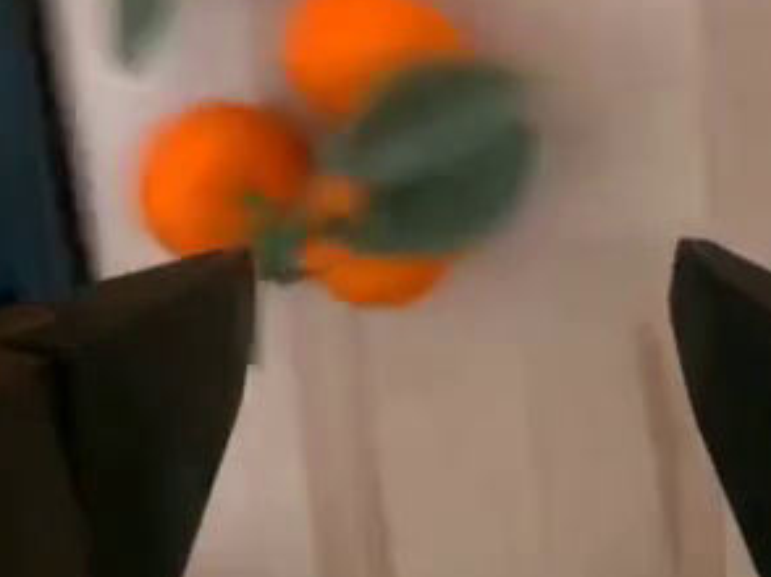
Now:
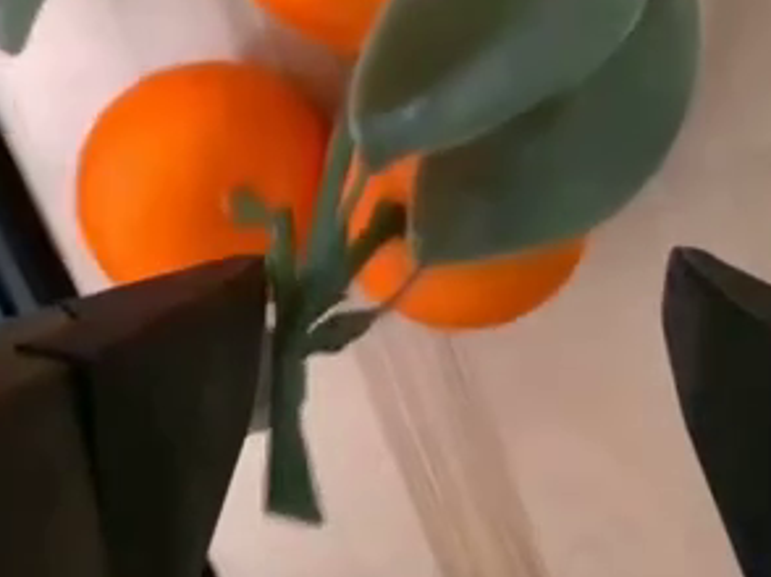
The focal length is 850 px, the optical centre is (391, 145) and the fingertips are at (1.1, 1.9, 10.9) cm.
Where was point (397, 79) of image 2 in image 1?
[354, 134]
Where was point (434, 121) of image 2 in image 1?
[374, 171]
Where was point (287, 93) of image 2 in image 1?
[285, 133]
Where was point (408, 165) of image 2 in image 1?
[354, 192]
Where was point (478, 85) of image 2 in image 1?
[403, 155]
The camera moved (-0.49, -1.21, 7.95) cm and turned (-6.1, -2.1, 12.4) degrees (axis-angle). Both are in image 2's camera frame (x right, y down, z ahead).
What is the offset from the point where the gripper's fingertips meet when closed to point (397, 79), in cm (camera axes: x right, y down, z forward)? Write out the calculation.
Same point in image 1: (354, 134)
Lens distortion: small
Corrected for the turn = (354, 134) rotated by (6.1, 2.1, -12.4) degrees = (374, 49)
Disparity in y = 49 - 79 = -30 px
Pixels from centre = 49 - 145 = -96 px
Depth = (focal length · move down - pixels from centre · move ahead) / disparity = (850 · (-1.21) - (-96) · 7.95) / (-30) = (-1028.5 - (-763.2)) / (-30) = -265.3 / (-30) = 8.8 cm
Right of the camera = (x - centre x) · depth / focal length = (397 - 391) · 8.8 / 850 = 0.1 cm
Down from the camera = (y - centre y) · depth / focal length = (79 - 145) · 8.8 / 850 = -0.7 cm
From the fingertips = (right, down, depth) - fingertips = (0.1, -0.7, 8.8) - (1.1, 1.9, 10.9) = (-1.0, -2.6, -2.1) cm
Is that point where the fingertips would close? no
